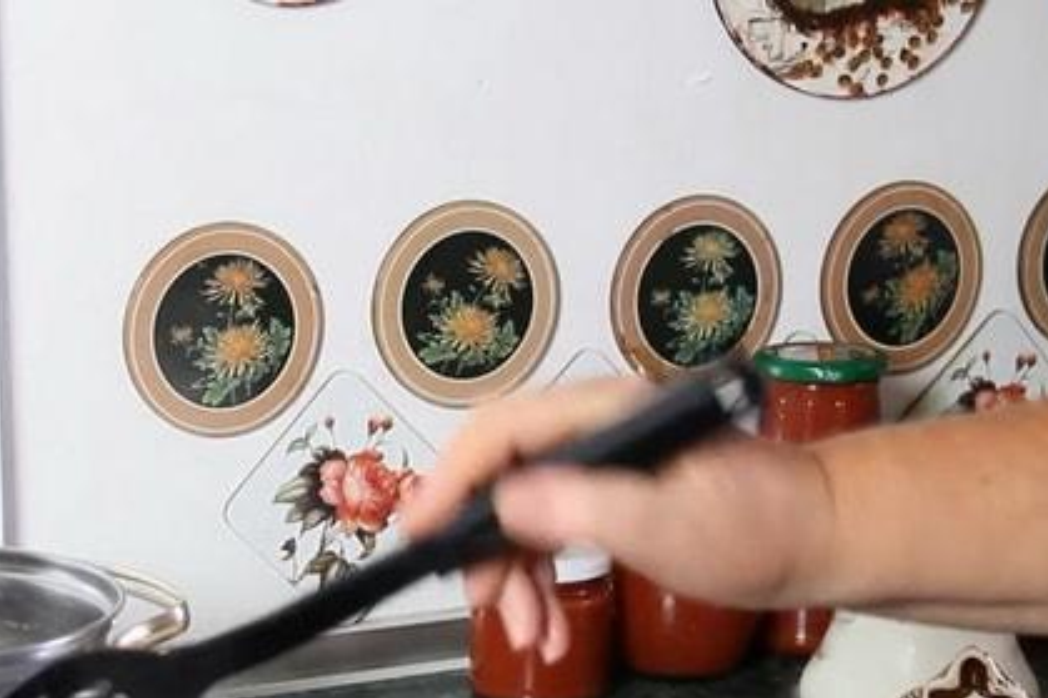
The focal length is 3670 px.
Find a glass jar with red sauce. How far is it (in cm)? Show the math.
Pixel: (806, 419)
Opposite edges: (791, 654), (824, 341)
Span in the image = √((824 - 791)² + (654 - 341)²) = 315 px
Real span ≈ 15.9 cm
Depth = focal length · real span / span in the image = 3670 · 15.9 / 315 = 185.2 cm
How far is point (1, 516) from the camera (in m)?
1.699
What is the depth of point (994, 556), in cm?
135.2
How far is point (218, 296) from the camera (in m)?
1.746
